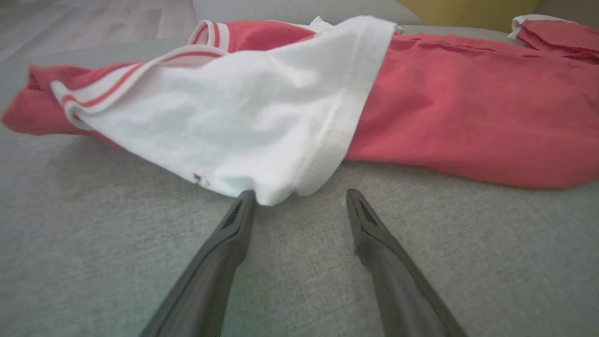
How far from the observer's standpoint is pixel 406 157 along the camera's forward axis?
0.12 m

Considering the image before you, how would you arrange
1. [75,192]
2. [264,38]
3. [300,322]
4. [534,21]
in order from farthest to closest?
[534,21]
[264,38]
[75,192]
[300,322]

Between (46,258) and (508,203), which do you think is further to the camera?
(508,203)

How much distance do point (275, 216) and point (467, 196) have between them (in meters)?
0.10

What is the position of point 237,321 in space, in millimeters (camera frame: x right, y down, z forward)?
(-21, 48, 75)

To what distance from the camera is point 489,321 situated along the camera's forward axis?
0.08 metres

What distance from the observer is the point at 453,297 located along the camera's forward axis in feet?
0.27

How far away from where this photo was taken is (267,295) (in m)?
0.08

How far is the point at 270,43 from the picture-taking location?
6.64 inches

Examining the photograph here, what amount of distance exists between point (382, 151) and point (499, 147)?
0.212 feet

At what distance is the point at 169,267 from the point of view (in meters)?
0.08

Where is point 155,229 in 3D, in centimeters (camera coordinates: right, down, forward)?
(-5.8, 2.0, 9.1)

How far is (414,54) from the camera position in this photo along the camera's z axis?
0.505 ft

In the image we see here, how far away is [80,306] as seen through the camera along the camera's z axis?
71 mm

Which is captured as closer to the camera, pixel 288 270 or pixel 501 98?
pixel 288 270

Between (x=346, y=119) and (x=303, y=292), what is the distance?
0.08m

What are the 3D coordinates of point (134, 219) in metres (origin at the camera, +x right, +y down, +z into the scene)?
(-0.068, 0.017, 0.092)

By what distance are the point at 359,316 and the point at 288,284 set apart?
2.7 cm

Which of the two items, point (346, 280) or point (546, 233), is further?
point (546, 233)

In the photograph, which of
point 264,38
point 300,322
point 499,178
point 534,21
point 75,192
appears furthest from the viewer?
point 534,21

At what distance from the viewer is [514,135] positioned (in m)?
0.12

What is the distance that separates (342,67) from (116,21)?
6.428 feet

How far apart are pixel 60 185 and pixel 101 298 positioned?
6.2 cm
